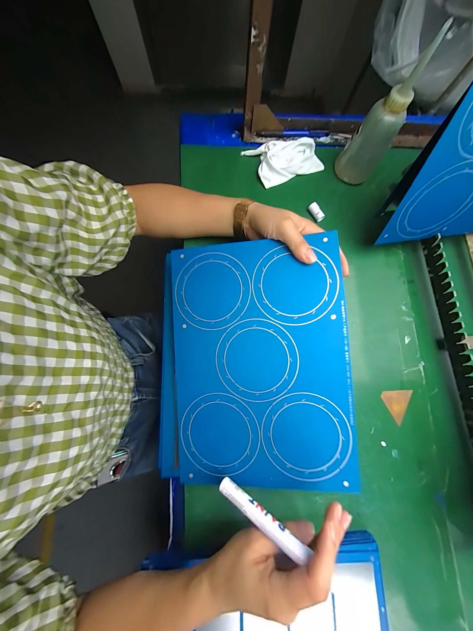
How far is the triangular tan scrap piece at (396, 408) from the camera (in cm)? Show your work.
Endpoints: (398, 390), (398, 426)
True size ≈ 5.4 cm
Size in the image = 426 - 390 = 36 px
Focal length ≈ 210 px
Distance from the camera = focal length × true size / size in the image = 210 × 5.4 / 36 = 31.5 cm
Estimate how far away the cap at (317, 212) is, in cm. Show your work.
Endpoints: (310, 204), (322, 220)
True size ≈ 3.4 cm
Size in the image = √((322 - 310)² + (220 - 204)²) = 20 px
Distance from the camera = focal length × true size / size in the image = 210 × 3.4 / 20 = 35.7 cm
